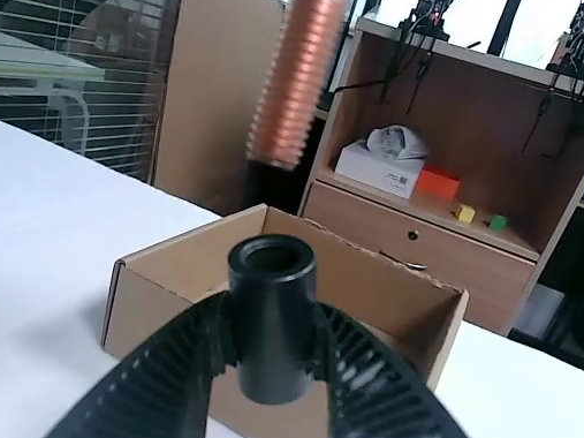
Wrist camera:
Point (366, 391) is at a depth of 10 cm.
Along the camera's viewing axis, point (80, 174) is 52 cm out.
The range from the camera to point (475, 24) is 221 cm.
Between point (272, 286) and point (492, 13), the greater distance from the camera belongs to point (492, 13).
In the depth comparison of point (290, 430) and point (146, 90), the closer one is point (290, 430).
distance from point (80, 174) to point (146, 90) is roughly 103 cm
